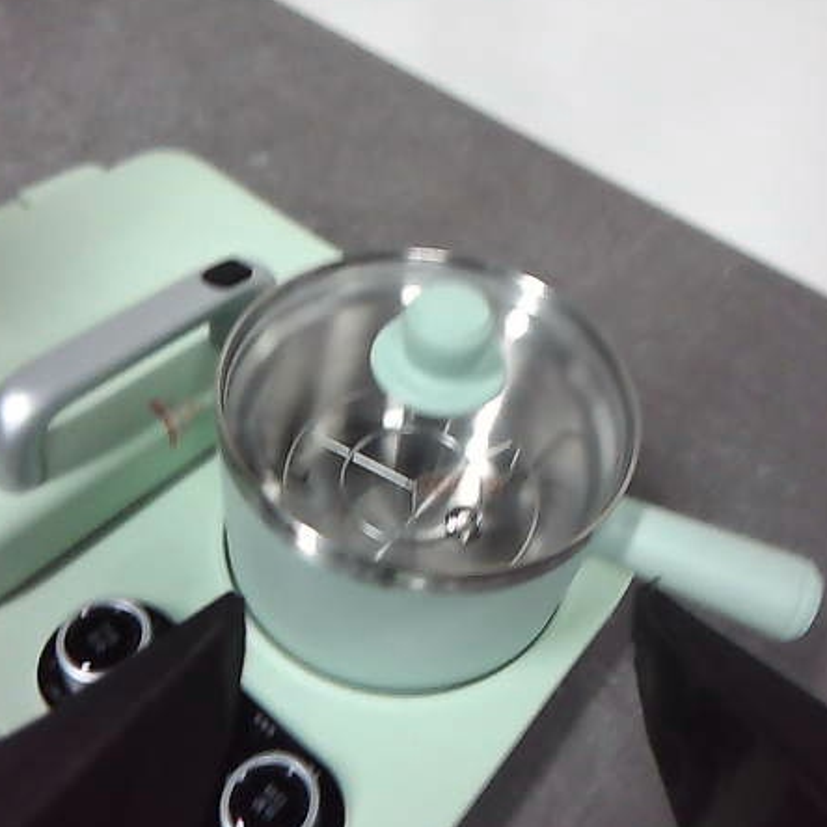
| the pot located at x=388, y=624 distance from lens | 11 in. |
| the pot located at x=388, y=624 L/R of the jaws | Left. |
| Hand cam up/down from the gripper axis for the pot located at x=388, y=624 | Down. |
